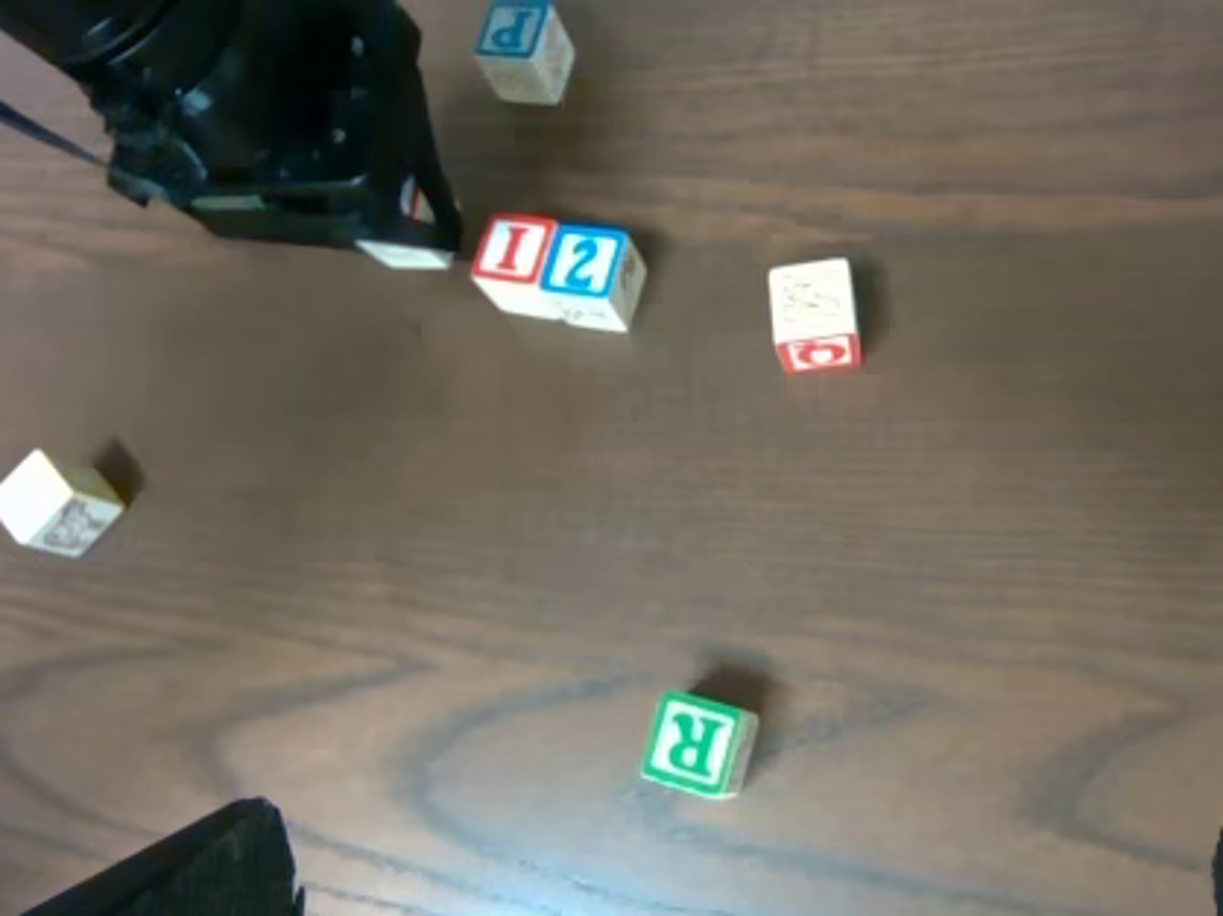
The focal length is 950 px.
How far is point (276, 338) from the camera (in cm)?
42.6
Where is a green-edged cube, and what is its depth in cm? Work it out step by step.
Position in the image: (700, 741)
Endpoints: (650, 732), (746, 759)
Span in pixels = sqrt((746 - 650)^2 + (759 - 732)^2) = 100 px
Real span: about 3.3 cm
Depth = focal length * real span / span in pixels = 950 * 3.3 / 100 = 31.4 cm
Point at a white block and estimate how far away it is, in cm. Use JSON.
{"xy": [57, 507], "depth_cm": 38.9}
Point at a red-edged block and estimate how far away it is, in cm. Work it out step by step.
Position in the image: (519, 238)
Endpoints: (514, 215), (514, 311)
Span in pixels = 311 - 215 = 96 px
Real span: about 3.8 cm
Depth = focal length * real span / span in pixels = 950 * 3.8 / 96 = 37.6 cm
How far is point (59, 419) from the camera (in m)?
0.438
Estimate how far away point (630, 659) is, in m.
0.356
